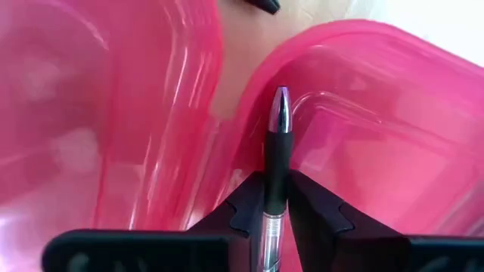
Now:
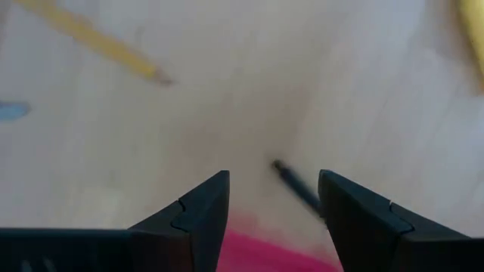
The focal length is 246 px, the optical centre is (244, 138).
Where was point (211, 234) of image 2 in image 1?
on the gripper
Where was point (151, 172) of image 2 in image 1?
out of view
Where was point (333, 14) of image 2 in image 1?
out of view
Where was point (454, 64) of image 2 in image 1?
out of view
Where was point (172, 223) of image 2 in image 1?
on the gripper
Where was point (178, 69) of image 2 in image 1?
out of view
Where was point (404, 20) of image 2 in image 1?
out of view
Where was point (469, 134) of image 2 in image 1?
out of view
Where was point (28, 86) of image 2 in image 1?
out of view
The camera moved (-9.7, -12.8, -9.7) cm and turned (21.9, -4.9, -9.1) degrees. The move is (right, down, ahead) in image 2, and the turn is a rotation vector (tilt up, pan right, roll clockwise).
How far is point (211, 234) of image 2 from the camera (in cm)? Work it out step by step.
In image 1: it moves with the camera, so can't triangulate
Estimated depth ≈ 7.7 cm
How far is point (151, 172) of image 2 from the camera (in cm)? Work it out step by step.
In image 1: out of view, so can't triangulate
Estimated depth ≈ 16.7 cm
